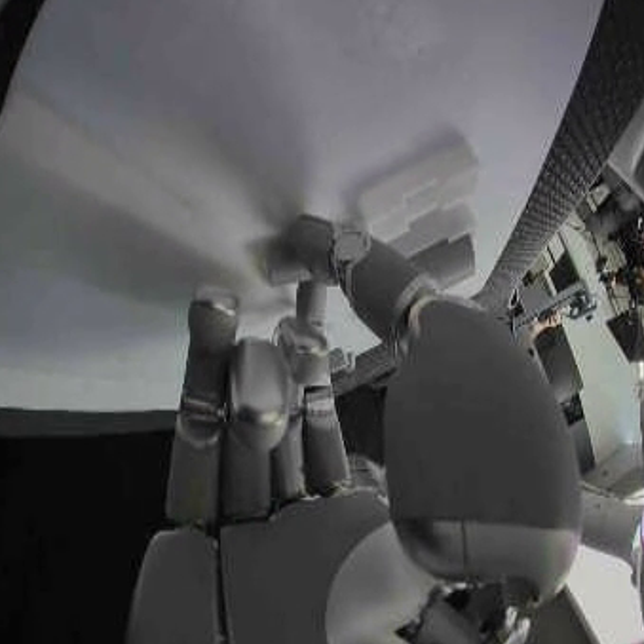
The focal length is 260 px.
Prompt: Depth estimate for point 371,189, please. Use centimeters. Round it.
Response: Approximately 11 centimeters.

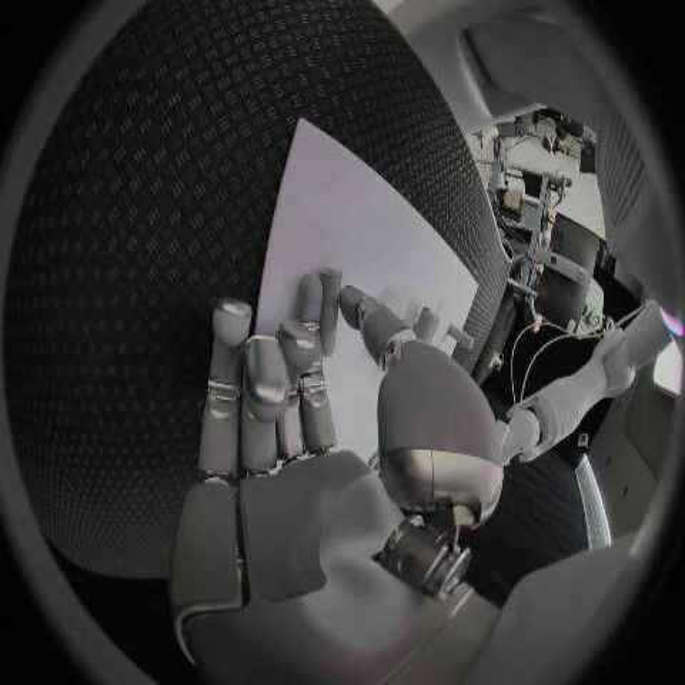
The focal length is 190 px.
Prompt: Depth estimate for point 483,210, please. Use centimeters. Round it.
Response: Approximately 24 centimeters.

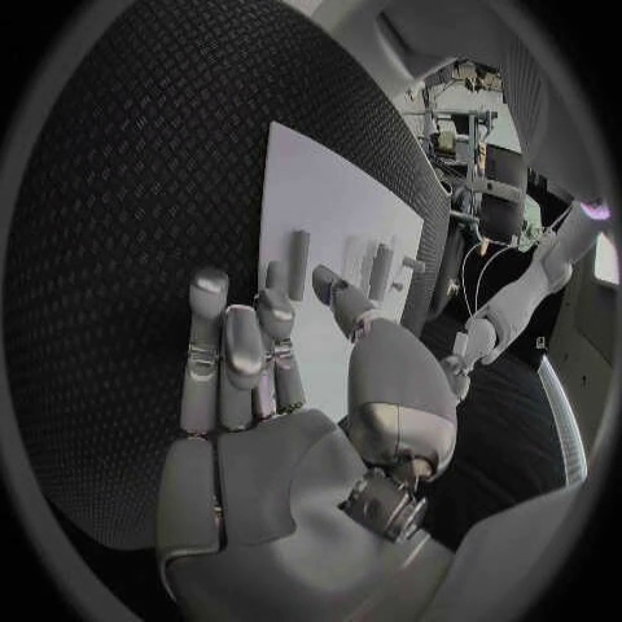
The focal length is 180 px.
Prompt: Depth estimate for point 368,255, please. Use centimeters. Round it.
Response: Approximately 21 centimeters.

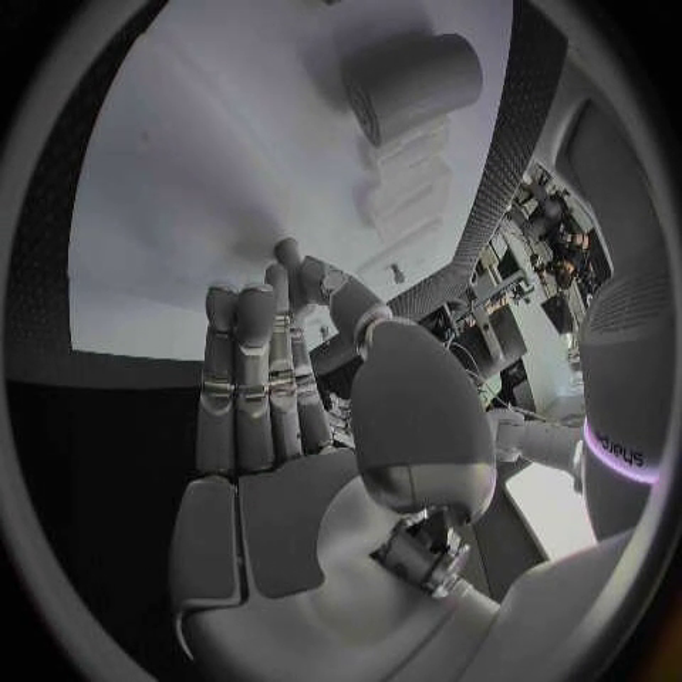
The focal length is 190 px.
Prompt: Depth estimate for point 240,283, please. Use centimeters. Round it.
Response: Approximately 15 centimeters.

